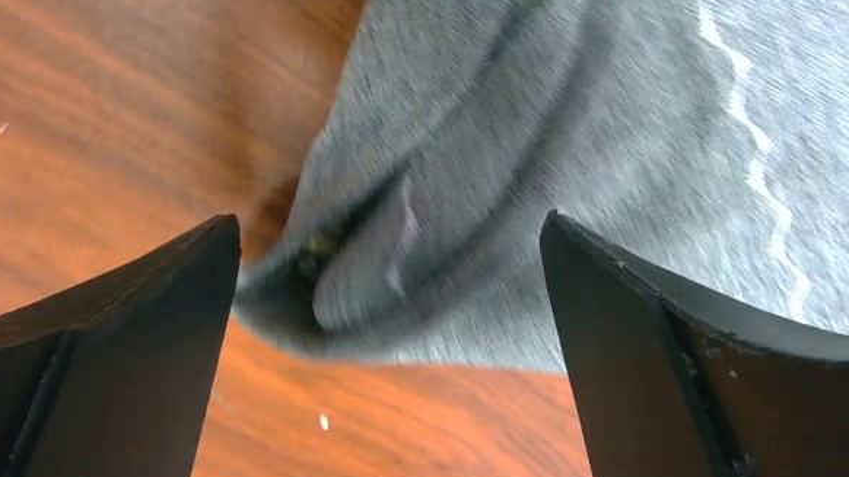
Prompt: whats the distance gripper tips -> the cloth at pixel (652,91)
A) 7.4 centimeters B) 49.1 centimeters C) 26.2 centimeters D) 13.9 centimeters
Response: A

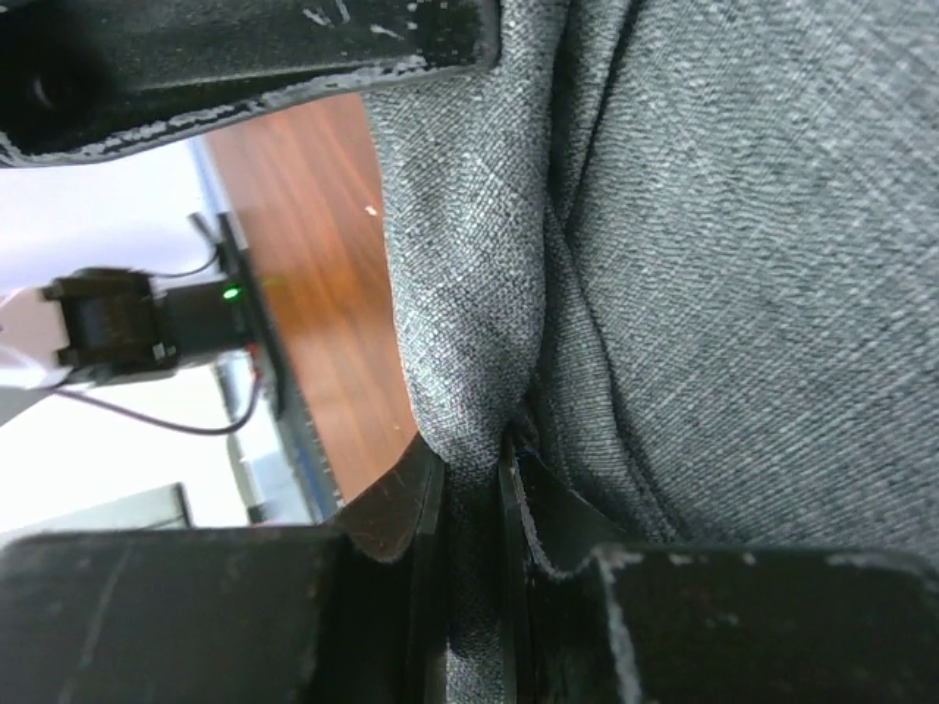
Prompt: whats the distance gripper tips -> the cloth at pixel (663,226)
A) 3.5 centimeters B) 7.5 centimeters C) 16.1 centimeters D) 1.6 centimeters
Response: B

